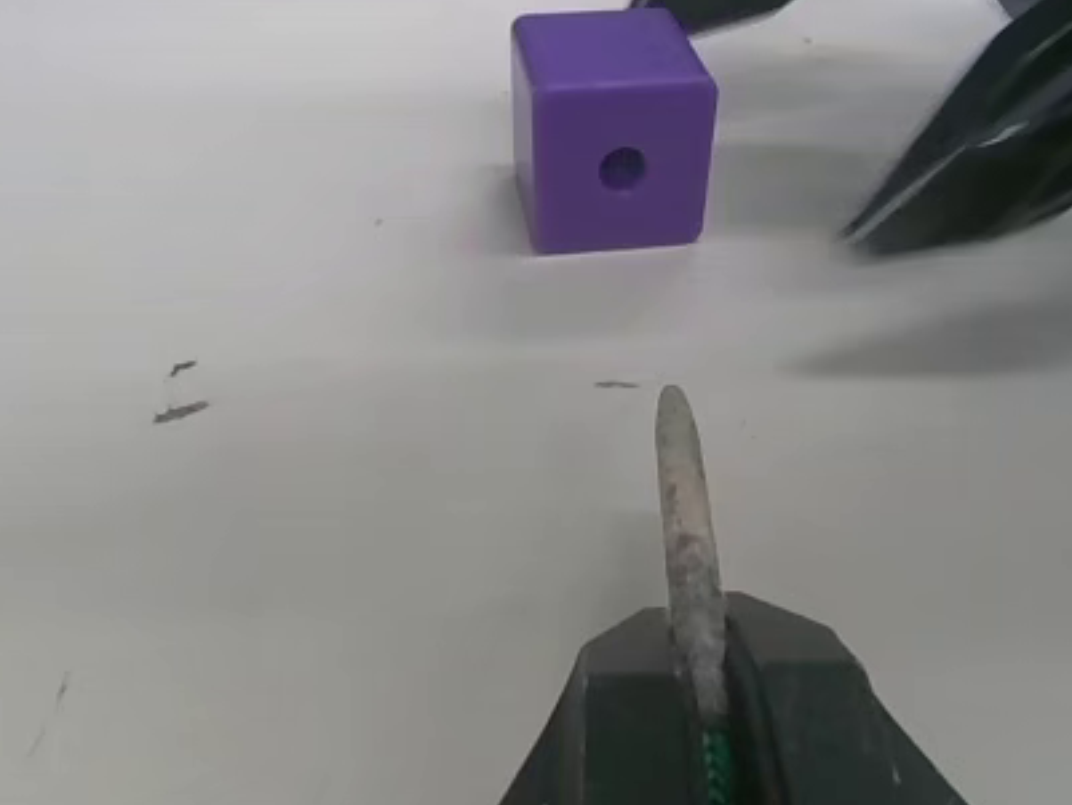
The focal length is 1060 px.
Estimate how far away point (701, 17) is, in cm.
19.1
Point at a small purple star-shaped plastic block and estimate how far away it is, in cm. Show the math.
Pixel: (610, 86)
Opposite edges: (608, 13), (623, 248)
Size in the image = sqrt((623 - 608)**2 + (248 - 13)**2) = 235 px
True size ~ 3.8 cm
Depth = focal length * true size / size in the image = 1060 * 3.8 / 235 = 17.1 cm
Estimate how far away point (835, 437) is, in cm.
15.0
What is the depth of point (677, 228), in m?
0.179
